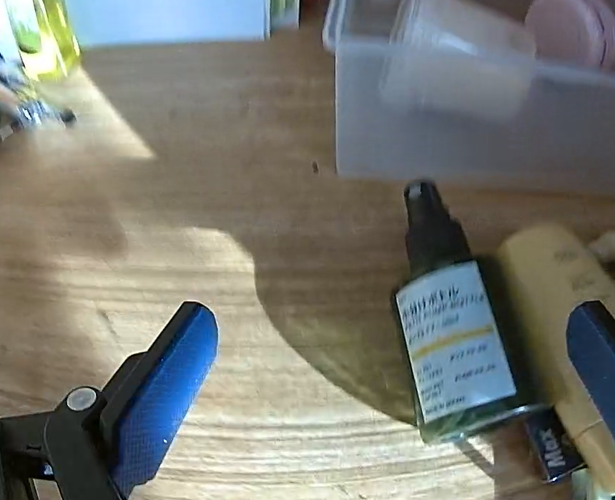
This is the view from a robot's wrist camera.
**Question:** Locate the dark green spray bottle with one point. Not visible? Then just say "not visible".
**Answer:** (x=458, y=337)

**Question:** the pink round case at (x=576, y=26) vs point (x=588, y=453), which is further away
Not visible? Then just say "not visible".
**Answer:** pink round case at (x=576, y=26)

